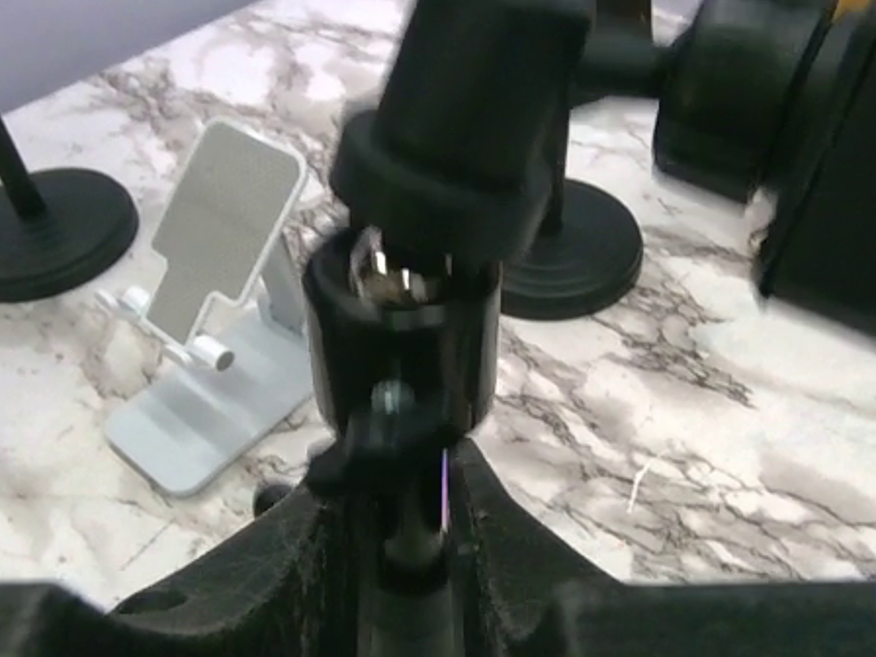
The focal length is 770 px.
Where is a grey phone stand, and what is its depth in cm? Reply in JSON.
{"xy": [233, 180], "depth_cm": 31.9}
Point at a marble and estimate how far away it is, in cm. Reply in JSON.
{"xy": [699, 435], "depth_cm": 35.8}
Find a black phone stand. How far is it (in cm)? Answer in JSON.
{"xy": [47, 229], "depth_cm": 45.2}
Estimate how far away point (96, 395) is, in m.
0.387
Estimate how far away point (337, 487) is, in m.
0.111
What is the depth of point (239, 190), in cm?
31.8
